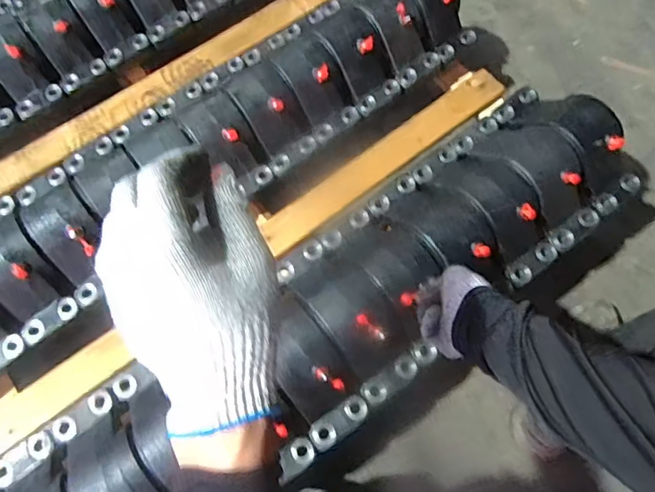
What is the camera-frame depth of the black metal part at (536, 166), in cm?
73.6
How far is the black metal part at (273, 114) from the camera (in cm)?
80.1
